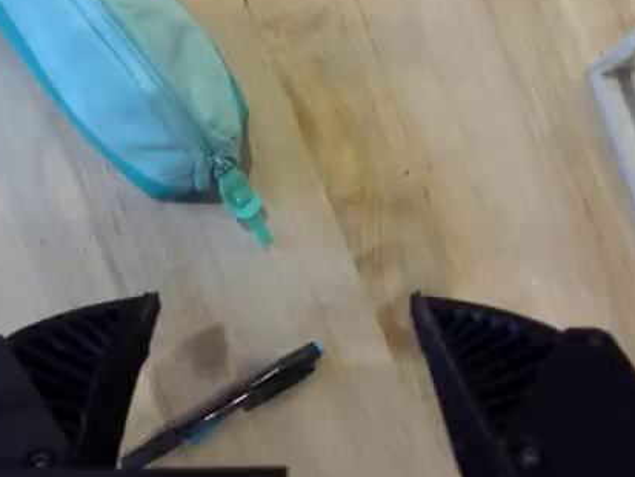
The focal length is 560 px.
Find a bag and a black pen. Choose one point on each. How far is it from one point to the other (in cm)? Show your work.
Bag: pixel (117, 51), depth ≈ 24.8 cm
Black pen: pixel (251, 391), depth ≈ 32.1 cm
Difference across the image ≈ 17.6 cm
Depth difference = 32.1 - 24.8 = 7.3 cm
Distance = √(difference across the image² + depth difference²) = √(17.6² + 7.3²) = 19.1 cm
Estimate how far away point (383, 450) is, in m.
0.33
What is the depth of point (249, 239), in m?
0.34
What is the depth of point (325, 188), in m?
0.34
